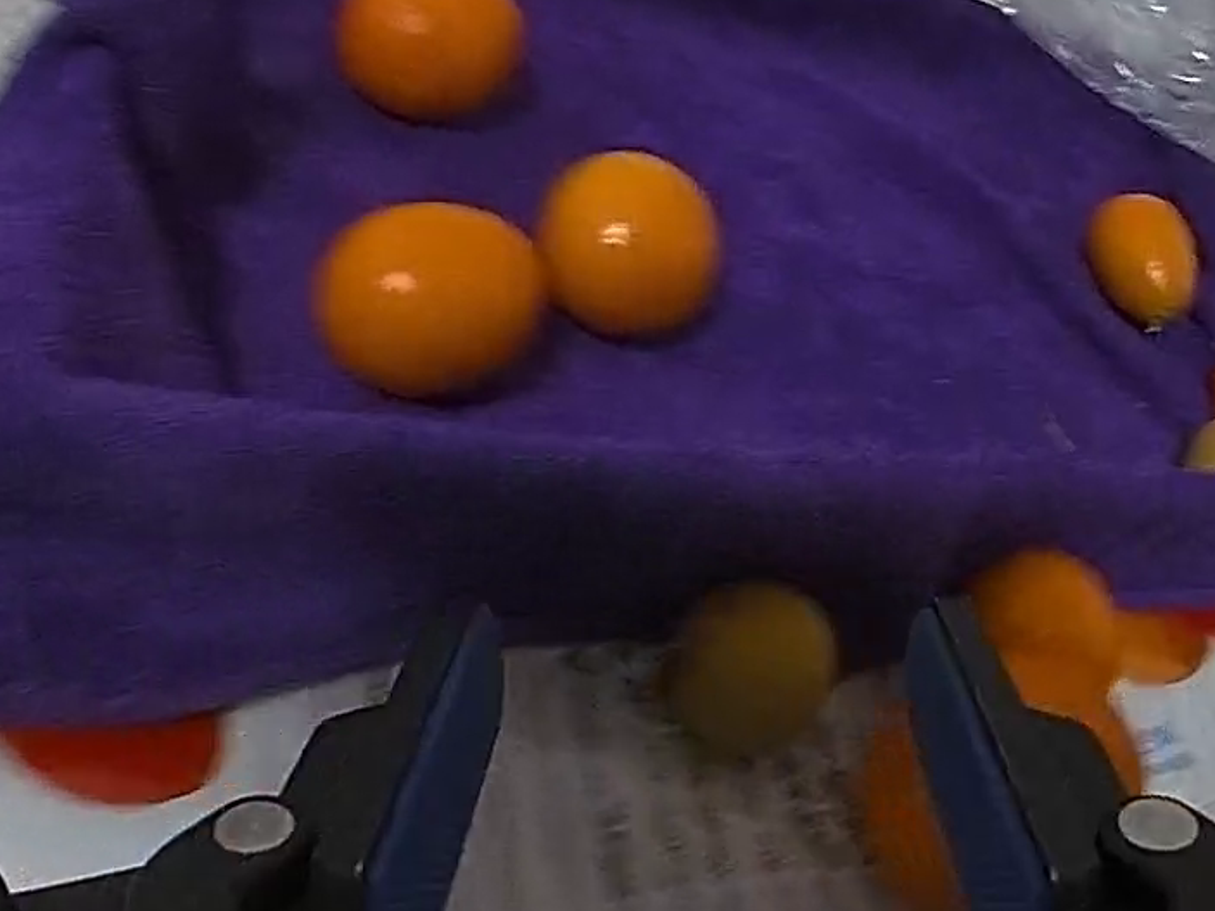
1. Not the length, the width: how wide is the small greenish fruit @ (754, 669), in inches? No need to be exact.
1 in.
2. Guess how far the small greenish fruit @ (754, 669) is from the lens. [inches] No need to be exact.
6 in.
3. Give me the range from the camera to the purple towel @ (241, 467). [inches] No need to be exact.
5 in.
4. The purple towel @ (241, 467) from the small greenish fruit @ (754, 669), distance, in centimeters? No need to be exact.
8 cm.
